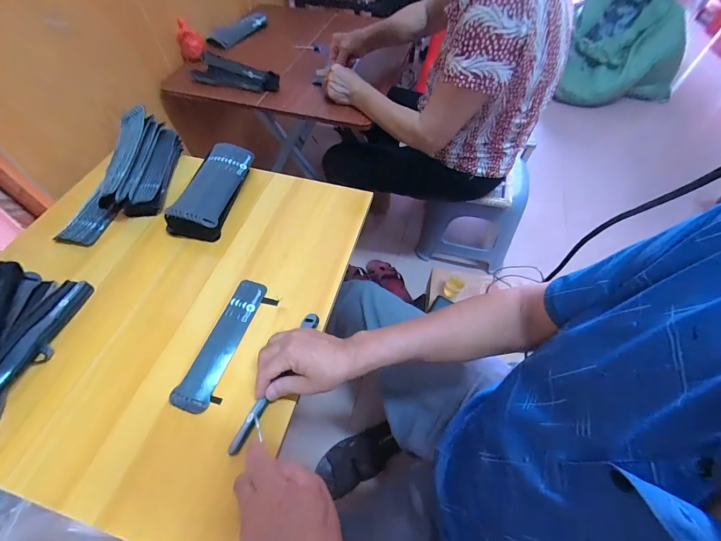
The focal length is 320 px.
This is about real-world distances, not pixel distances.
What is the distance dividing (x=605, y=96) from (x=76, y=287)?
2.315 meters

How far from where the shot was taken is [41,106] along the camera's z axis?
0.628 metres

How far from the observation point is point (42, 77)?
62.4cm

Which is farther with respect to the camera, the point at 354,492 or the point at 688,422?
the point at 354,492

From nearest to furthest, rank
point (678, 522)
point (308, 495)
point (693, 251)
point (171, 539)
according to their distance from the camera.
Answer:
point (678, 522)
point (693, 251)
point (308, 495)
point (171, 539)

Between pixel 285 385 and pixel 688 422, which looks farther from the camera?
pixel 285 385

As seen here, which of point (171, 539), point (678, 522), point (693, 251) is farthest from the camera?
point (171, 539)

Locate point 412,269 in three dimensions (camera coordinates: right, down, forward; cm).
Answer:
(19.1, -0.3, 118.0)

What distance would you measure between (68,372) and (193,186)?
34.0cm

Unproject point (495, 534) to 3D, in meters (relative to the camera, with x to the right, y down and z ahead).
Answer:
(0.121, 0.236, 0.289)

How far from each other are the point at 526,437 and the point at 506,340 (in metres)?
0.119

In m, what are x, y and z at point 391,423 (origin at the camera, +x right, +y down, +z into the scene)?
(0.056, 0.276, 0.583)

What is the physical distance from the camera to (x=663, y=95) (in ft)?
6.182

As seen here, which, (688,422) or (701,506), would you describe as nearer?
(701,506)

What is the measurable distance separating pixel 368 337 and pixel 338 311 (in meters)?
0.246

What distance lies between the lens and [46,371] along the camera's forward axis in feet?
1.469

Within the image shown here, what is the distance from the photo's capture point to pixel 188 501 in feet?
1.238

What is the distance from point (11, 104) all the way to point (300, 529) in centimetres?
84.4

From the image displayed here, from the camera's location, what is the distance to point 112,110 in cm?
74.8

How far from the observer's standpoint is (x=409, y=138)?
0.683 metres

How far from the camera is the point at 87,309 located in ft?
1.637

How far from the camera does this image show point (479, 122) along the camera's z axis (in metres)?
0.678

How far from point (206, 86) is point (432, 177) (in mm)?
606
